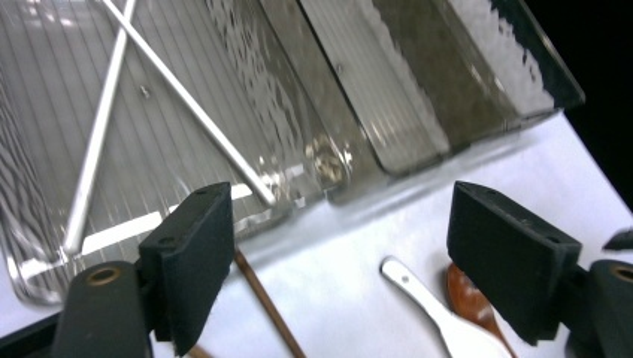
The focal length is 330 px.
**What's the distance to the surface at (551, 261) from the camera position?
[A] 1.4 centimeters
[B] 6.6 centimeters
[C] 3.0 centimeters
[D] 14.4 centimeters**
[B]

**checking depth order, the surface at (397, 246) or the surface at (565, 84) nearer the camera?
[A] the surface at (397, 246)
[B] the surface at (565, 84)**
[A]

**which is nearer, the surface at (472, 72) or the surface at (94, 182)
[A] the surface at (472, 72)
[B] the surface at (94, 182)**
[B]

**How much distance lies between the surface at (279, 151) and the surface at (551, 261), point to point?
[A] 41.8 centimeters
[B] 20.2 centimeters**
[B]

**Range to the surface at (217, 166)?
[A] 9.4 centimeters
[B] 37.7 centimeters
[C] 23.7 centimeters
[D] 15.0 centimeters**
[C]

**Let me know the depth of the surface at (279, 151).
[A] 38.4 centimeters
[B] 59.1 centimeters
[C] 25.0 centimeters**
[C]

